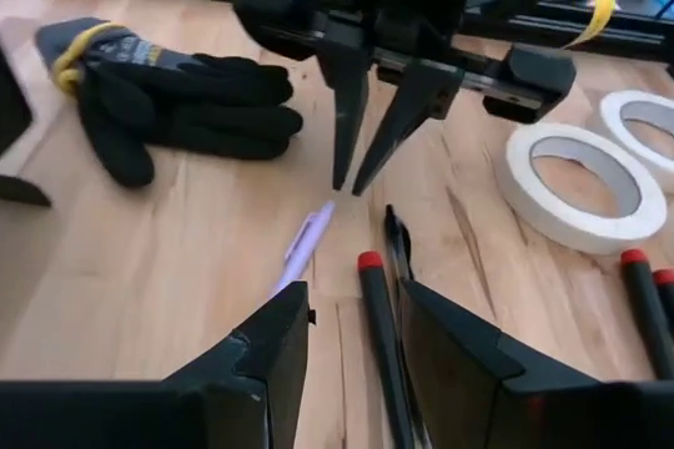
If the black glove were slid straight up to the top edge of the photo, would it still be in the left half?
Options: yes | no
yes
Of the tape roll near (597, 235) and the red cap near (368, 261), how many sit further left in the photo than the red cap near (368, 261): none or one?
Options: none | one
none
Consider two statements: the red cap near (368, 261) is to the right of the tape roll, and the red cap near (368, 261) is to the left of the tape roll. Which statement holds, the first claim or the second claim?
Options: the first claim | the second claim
the second claim
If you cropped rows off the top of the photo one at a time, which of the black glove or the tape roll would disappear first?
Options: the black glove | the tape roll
the black glove
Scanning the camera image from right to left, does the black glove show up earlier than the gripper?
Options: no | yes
no
